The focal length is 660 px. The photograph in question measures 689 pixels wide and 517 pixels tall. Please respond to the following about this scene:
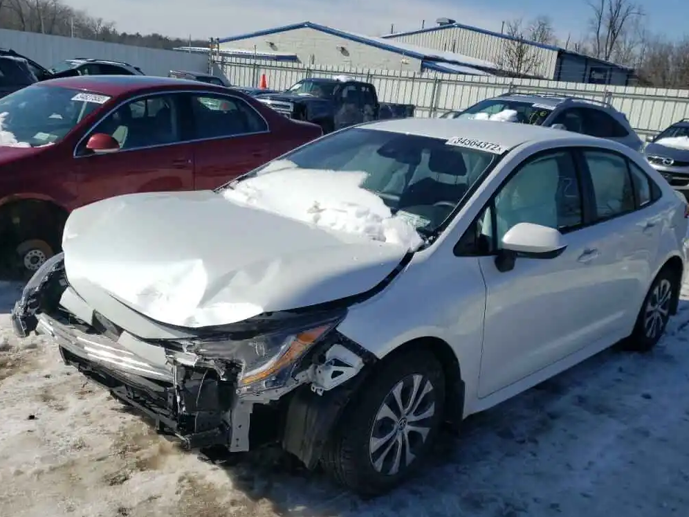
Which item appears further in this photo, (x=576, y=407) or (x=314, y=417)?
(x=576, y=407)

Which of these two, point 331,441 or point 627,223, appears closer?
point 331,441

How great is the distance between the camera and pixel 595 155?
432 cm

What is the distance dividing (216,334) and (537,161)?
2161mm

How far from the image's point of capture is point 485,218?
3368mm

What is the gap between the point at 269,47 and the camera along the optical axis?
45879mm

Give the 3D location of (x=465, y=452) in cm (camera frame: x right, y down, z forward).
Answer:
(66, 106, 355)

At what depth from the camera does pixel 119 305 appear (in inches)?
116

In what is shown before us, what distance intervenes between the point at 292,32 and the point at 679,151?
116 ft

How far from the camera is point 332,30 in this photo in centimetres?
4258

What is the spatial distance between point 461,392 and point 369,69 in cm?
2472

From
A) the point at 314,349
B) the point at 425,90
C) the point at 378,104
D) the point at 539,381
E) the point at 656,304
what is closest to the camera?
the point at 314,349

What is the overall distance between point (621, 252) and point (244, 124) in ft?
13.6

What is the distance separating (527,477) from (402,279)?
1.31 metres

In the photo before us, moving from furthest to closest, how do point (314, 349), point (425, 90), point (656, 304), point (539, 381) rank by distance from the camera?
1. point (425, 90)
2. point (656, 304)
3. point (539, 381)
4. point (314, 349)

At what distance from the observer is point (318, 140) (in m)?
4.67

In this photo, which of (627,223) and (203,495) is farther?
(627,223)

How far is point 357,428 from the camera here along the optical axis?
282 cm

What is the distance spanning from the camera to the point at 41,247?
5.57 m

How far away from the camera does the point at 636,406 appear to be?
166 inches

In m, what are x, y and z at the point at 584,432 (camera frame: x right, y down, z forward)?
(1.43, 1.04, 3.84)

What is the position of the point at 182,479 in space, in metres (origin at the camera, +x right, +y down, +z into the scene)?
(-0.77, 1.06, 3.15)

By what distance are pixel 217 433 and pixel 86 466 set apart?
0.96 meters
